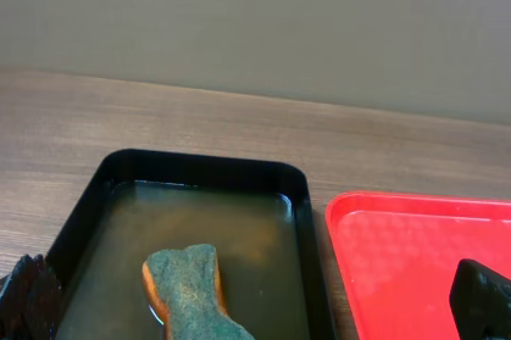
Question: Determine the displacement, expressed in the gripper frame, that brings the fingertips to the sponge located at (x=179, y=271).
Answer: 5.1 cm to the left, 12.4 cm down, 13.1 cm forward

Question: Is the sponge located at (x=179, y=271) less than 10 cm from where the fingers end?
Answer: no

